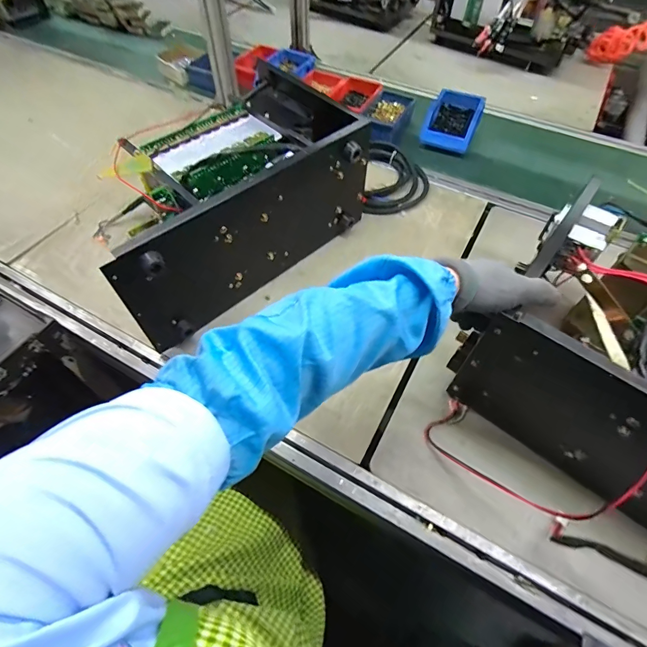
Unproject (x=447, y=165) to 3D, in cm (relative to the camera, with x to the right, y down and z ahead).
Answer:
(28.7, -36.5, 90.2)

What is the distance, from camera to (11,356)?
58.3cm

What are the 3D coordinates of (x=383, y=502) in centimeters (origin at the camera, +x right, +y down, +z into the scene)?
(7.5, 22.4, 48.6)

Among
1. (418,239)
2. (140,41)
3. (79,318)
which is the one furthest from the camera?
(140,41)

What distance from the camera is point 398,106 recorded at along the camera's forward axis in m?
0.959

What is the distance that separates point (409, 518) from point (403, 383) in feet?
0.590

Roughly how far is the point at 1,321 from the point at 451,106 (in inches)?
40.18

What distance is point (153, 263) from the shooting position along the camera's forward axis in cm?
47.4

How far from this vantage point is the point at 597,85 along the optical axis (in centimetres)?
109.2

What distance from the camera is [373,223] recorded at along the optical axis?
763 mm

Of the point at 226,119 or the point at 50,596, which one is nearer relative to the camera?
the point at 50,596

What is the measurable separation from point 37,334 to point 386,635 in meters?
0.733

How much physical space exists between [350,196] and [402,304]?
1.321ft

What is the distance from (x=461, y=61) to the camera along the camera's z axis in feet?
3.765

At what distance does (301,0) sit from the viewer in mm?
1029

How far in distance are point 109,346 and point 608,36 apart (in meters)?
1.491

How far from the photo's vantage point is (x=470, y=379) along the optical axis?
0.518 metres

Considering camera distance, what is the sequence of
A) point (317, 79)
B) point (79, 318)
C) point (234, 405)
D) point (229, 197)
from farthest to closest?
1. point (317, 79)
2. point (79, 318)
3. point (229, 197)
4. point (234, 405)

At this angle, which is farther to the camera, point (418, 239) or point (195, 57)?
point (195, 57)

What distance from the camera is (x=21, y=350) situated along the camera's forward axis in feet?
1.936

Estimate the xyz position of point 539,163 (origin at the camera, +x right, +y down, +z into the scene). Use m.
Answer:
(0.514, -0.380, 0.925)

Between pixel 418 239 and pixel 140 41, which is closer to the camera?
pixel 418 239

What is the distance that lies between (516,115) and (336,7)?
0.809m
